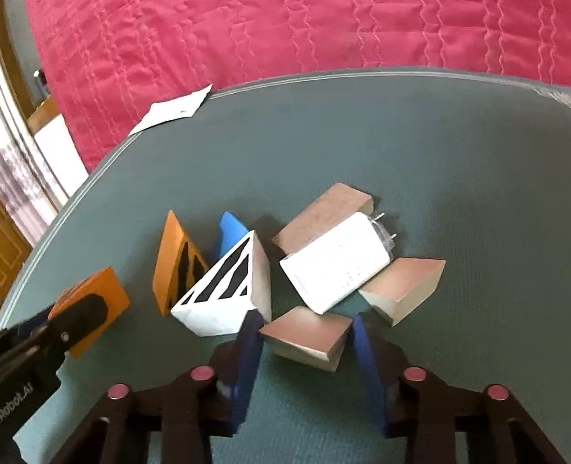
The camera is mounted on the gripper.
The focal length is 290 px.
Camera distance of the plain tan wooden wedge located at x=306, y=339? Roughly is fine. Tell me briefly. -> 11 centimeters or so.
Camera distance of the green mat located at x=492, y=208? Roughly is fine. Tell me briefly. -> 15 centimeters or so.
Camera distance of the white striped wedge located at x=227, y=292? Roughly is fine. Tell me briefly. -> 12 centimeters or so.
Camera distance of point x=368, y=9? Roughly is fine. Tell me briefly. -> 31 centimeters or so.
